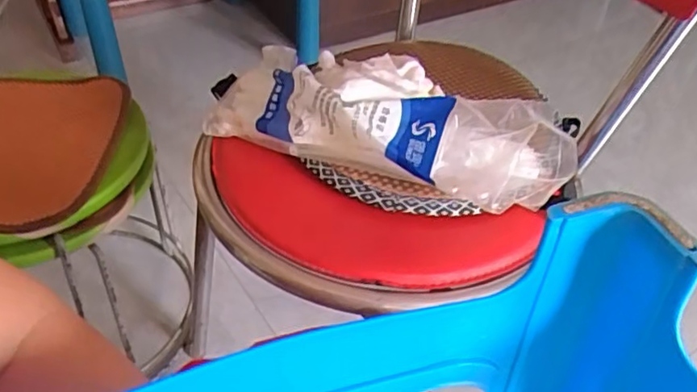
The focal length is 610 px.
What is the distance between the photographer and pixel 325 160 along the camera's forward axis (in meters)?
0.589

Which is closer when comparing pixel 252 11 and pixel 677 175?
pixel 677 175

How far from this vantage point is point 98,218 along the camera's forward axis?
2.235ft

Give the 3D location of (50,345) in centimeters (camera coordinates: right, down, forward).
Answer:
(-14.5, 7.3, 29.8)

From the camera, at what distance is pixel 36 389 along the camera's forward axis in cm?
28.9

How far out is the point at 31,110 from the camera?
0.761 metres

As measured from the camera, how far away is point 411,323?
0.281 metres

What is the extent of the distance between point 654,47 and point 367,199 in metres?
0.297

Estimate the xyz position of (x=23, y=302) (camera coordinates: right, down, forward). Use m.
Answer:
(-0.158, 0.052, 0.298)

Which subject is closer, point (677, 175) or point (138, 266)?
point (138, 266)

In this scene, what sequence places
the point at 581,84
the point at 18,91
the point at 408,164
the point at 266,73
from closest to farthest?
the point at 408,164, the point at 266,73, the point at 18,91, the point at 581,84

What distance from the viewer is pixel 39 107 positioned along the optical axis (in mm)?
765

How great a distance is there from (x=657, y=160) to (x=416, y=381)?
4.551ft

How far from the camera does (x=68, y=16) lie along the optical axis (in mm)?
1438

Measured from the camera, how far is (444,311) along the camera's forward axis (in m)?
0.283

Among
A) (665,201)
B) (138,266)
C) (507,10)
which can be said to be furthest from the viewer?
(507,10)

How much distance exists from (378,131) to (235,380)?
1.048 ft

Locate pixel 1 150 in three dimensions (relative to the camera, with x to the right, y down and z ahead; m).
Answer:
(-0.412, -0.054, 0.727)

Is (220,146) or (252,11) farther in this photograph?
(252,11)

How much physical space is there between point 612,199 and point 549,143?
308 mm

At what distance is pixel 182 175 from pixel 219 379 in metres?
1.092

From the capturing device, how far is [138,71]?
4.546 ft

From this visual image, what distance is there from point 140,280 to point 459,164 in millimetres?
739
